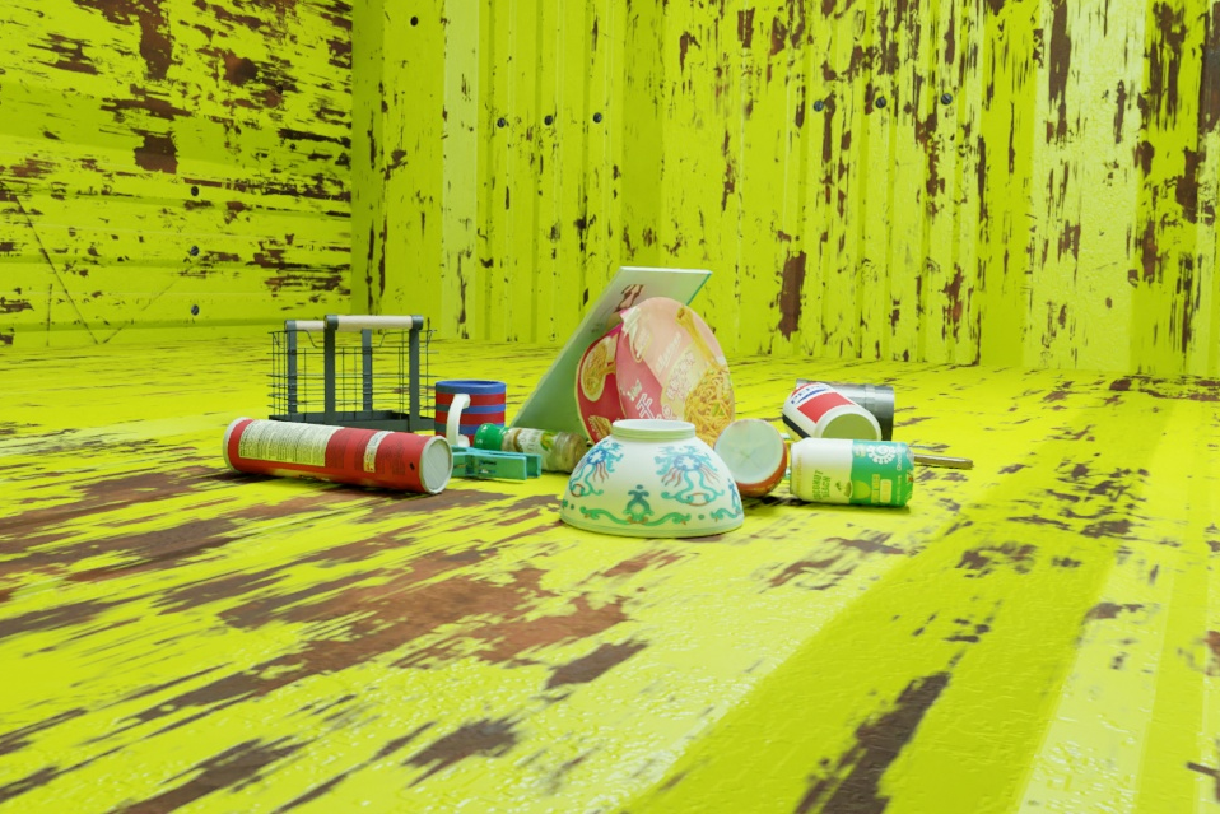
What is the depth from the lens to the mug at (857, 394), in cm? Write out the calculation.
Edges: (796, 387), (895, 392)
True span across the view ≈ 11.3 cm
Span in pixels = √((895 - 796)² + (392 - 387)²) = 99 px
Focal length ≈ 1170 px
Depth = focal length × true span / span in pixels = 1170 × 11.3 / 99 = 133.5 cm
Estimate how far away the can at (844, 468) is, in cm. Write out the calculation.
Edges: (788, 468), (915, 474)
True span across the view ≈ 10.8 cm
Span in pixels = √((915 - 788)² + (474 - 468)²) = 127 px
Depth = focal length × true span / span in pixels = 1170 × 10.8 / 127 = 99.5 cm
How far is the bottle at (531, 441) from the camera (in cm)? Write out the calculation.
Edges: (473, 440), (585, 454)
True span across the view ≈ 11.1 cm
Span in pixels = √((585 - 473)² + (454 - 440)²) = 113 px
Depth = focal length × true span / span in pixels = 1170 × 11.1 / 113 = 114.9 cm
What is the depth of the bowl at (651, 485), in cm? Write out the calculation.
Edges: (561, 500), (742, 500)
True span across the view ≈ 14.2 cm
Span in pixels = 742 - 561 = 181 px
Depth = focal length × true span / span in pixels = 1170 × 14.2 / 181 = 91.8 cm
